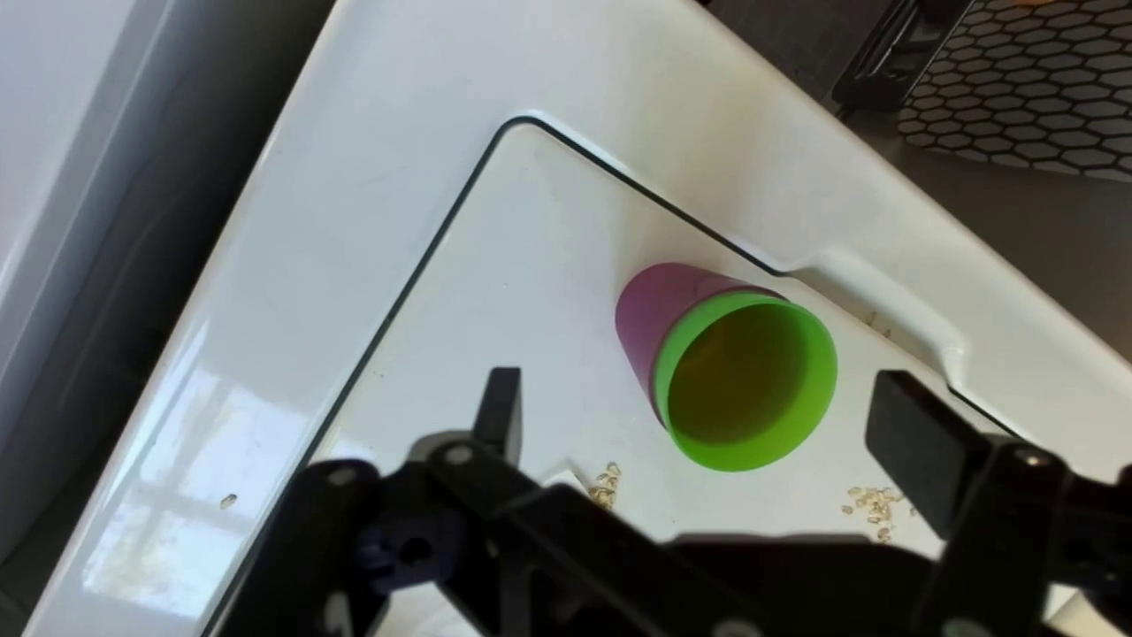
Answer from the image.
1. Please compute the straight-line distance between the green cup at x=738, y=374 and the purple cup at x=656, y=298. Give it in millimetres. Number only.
59
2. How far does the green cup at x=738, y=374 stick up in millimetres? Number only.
102
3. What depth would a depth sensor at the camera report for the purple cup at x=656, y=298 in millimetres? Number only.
299
